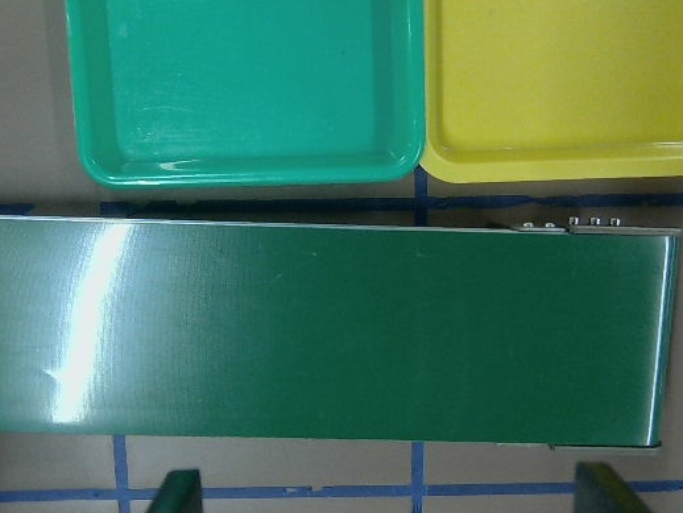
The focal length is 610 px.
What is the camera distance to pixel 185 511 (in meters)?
0.132

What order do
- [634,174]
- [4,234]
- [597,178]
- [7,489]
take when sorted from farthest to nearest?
[7,489]
[597,178]
[634,174]
[4,234]

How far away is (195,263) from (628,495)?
1.075 ft

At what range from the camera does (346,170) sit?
443 millimetres

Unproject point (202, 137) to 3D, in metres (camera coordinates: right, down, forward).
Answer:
(-0.105, -0.090, 0.464)

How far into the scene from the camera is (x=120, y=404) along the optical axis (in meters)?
0.423

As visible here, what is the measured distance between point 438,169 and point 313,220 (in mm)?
104

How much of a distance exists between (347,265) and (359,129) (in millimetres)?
114

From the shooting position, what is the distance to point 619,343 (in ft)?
1.376

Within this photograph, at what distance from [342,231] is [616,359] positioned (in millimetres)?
208

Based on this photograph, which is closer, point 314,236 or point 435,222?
point 314,236

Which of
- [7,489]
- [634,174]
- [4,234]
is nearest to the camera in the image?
[4,234]

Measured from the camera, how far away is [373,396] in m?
0.425

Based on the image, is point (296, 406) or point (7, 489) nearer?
point (296, 406)

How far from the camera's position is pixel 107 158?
452 millimetres

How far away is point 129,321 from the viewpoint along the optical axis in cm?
41.6

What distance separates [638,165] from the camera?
1.463 feet

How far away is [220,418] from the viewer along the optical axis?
0.426 metres

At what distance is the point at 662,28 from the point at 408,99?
0.202 metres

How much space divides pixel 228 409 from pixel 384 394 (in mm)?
108

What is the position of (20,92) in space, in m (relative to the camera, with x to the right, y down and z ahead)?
(-0.242, -0.123, 0.460)

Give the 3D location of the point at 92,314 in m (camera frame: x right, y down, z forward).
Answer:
(-0.168, 0.039, 0.415)

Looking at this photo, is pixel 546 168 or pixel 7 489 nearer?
pixel 546 168
